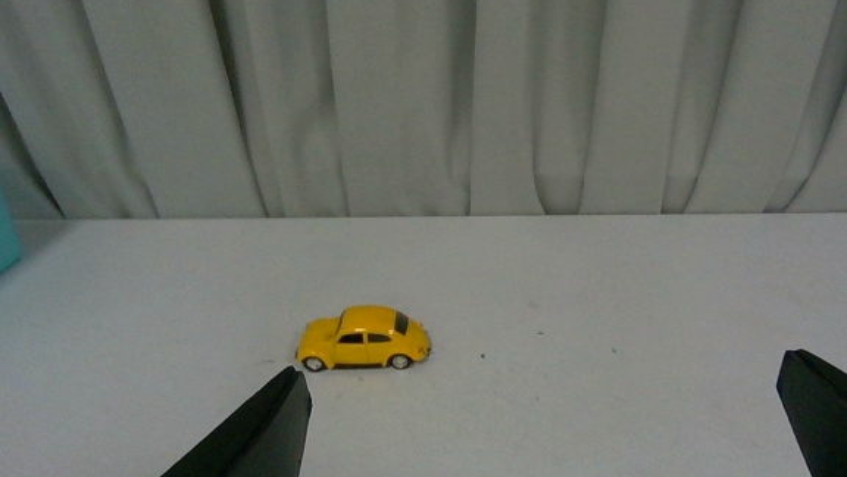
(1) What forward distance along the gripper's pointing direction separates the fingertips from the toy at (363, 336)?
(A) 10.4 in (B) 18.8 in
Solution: A
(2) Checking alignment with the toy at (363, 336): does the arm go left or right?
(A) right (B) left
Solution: B
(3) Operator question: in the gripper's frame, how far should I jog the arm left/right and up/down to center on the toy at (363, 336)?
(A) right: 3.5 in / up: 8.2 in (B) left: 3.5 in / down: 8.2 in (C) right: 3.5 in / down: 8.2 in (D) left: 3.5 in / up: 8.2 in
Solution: B
